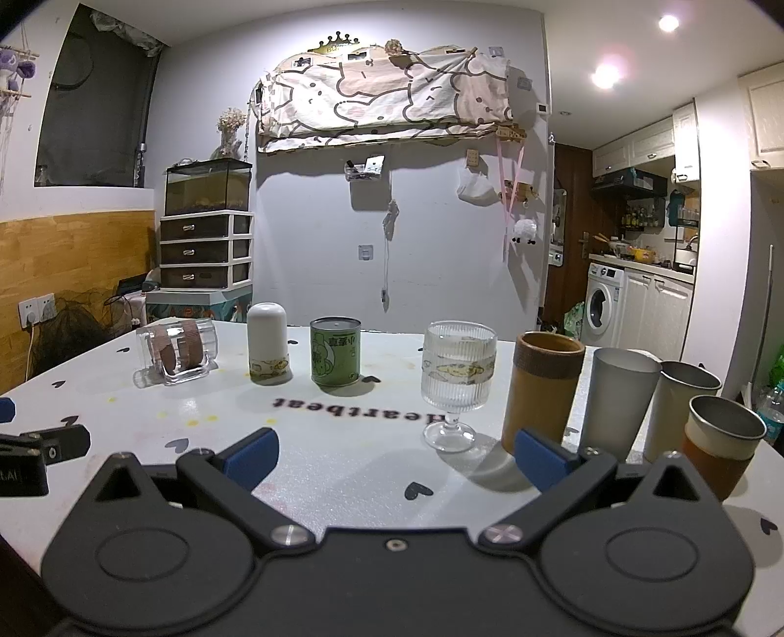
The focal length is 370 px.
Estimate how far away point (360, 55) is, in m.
1.074
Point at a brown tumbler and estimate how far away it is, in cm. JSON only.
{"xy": [548, 361], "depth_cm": 30.9}
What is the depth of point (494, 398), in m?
0.482
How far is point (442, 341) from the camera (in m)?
0.334
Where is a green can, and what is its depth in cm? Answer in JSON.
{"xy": [333, 334], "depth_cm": 47.8}
